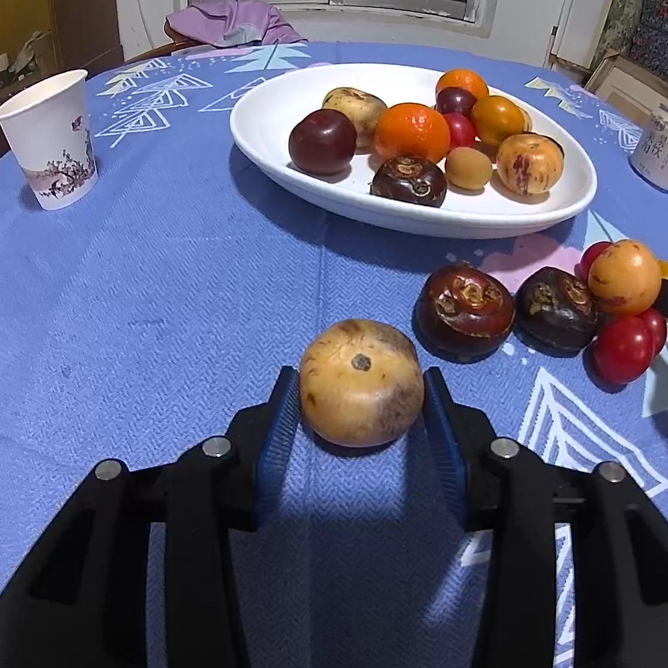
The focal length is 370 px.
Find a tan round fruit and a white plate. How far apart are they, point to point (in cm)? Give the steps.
Tan round fruit: at (359, 375), depth ≈ 11.0 cm
White plate: at (266, 115), depth ≈ 24.4 cm
Offset across the image ≈ 16.7 cm
Depth offset = 24.4 - 11.0 = 13.4 cm
Distance = sqrt(offset across the image^2 + depth offset^2) = sqrt(16.7^2 + 13.4^2) = 21.4 cm
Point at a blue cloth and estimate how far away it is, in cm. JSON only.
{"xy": [116, 323], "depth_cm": 14.1}
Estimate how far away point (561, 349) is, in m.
0.15
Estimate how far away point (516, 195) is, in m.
0.22
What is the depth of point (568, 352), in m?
0.15
